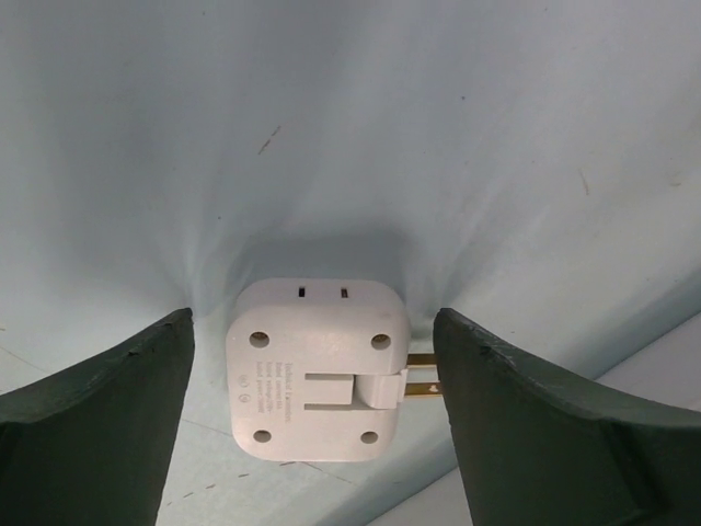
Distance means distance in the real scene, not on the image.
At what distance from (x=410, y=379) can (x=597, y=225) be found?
3.06 inches

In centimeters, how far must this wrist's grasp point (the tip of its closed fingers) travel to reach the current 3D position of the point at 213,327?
3.3

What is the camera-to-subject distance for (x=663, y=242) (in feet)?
0.493

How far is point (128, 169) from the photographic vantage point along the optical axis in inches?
4.98

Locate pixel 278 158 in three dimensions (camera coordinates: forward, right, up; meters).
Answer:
(0.129, -0.020, 0.029)

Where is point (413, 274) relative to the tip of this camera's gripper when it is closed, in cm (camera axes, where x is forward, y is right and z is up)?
(0.0, 3.2, 1.6)

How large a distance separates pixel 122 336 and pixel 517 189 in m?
0.133

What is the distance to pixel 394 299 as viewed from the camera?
0.475 ft

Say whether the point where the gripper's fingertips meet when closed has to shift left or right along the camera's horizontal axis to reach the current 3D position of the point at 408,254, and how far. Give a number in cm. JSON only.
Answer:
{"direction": "right", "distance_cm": 3.0}

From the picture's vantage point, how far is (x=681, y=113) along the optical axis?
132 mm

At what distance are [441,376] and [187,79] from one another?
0.353 feet

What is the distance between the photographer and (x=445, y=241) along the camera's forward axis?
0.144m

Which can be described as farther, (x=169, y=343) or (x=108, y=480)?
(x=169, y=343)

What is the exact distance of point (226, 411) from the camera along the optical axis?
0.558 ft

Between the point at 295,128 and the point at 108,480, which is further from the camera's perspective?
the point at 295,128

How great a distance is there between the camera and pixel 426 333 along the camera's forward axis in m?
0.160

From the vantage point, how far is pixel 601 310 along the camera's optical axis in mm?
161

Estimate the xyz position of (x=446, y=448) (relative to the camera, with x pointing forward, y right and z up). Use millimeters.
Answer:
(186, 37, -73)

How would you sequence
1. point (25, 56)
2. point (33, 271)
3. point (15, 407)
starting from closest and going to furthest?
point (15, 407), point (25, 56), point (33, 271)

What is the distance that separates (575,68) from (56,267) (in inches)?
6.20

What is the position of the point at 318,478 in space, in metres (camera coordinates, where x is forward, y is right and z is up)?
(0.190, -0.013, -0.087)

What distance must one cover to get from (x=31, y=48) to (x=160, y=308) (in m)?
0.079

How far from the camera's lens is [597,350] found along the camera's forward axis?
16.8cm

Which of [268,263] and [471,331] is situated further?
[268,263]

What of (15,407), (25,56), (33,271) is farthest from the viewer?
(33,271)

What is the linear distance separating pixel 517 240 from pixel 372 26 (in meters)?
0.074

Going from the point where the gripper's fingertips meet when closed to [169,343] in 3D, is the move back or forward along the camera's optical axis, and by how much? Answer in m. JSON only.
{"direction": "back", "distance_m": 0.028}
